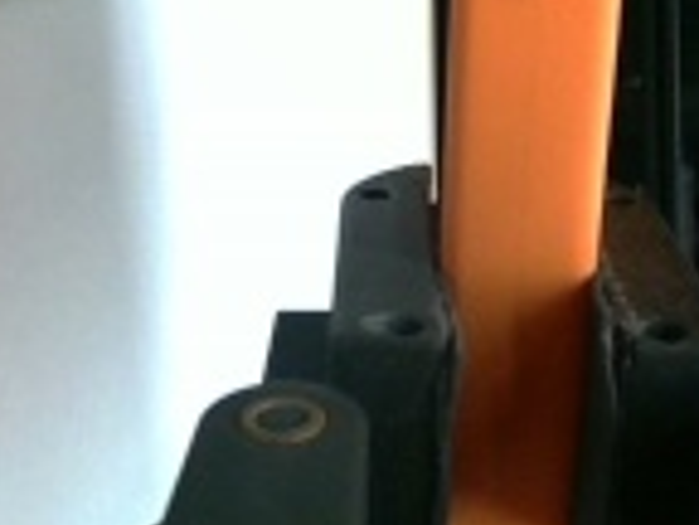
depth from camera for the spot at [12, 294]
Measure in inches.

6.8

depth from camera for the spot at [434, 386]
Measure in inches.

2.9

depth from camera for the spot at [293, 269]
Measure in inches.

11.5

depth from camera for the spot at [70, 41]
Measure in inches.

7.3

